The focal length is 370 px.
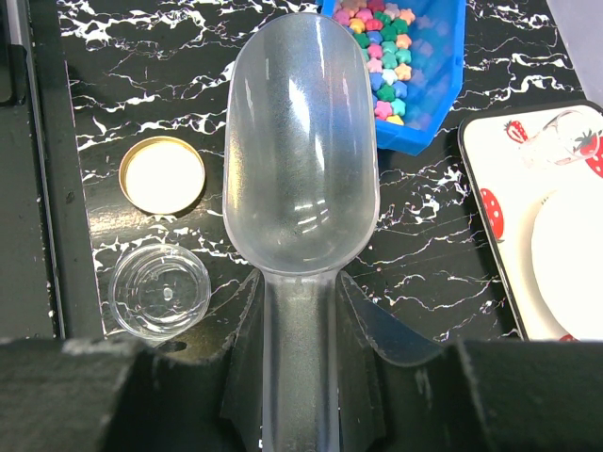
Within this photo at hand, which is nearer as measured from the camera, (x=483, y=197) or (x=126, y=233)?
(x=126, y=233)

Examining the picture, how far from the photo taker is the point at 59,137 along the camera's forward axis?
1.264ft

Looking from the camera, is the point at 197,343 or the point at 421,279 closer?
the point at 197,343

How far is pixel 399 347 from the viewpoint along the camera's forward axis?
75 millimetres

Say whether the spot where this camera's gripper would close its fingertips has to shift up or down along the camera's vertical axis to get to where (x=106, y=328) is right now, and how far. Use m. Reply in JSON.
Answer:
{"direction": "down", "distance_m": 0.075}

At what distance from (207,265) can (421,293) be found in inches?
9.60

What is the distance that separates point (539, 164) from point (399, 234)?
0.212 m

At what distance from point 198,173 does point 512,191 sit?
1.306ft

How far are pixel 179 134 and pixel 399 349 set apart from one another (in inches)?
15.56

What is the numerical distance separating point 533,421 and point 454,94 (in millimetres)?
397

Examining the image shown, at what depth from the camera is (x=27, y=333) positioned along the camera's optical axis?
0.335 meters

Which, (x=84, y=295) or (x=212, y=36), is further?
(x=212, y=36)

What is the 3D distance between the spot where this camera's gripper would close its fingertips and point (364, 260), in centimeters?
28.3

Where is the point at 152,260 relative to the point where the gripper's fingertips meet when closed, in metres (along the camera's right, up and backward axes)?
(-0.154, -0.011, -0.225)

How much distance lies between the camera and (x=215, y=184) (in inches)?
15.99

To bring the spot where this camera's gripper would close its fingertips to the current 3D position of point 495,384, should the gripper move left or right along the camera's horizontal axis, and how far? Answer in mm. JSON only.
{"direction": "right", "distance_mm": 18}

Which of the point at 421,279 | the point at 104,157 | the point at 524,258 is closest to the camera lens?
the point at 104,157

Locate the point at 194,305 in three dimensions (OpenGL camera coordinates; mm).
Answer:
(-112, -76, -372)

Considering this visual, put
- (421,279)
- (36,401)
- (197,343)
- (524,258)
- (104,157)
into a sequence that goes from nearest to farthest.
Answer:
1. (36,401)
2. (197,343)
3. (104,157)
4. (421,279)
5. (524,258)

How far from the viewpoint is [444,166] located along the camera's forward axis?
0.475m

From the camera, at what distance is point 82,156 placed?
0.383m

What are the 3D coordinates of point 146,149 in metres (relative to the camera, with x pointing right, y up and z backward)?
(-0.171, 0.087, -0.396)

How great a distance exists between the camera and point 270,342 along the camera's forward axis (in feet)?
0.422

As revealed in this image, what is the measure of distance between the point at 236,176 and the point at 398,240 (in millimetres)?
327

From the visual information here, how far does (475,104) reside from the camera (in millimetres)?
510

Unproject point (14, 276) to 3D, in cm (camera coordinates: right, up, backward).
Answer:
(-27.3, -4.4, -34.3)

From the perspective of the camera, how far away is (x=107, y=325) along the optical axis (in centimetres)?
35.4
